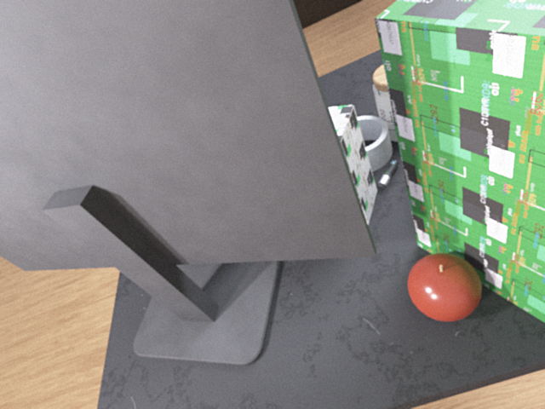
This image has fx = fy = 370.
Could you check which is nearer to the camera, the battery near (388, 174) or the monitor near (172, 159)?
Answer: monitor
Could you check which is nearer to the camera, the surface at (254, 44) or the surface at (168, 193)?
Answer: surface at (254, 44)
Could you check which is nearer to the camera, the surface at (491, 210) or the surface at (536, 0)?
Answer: surface at (536, 0)
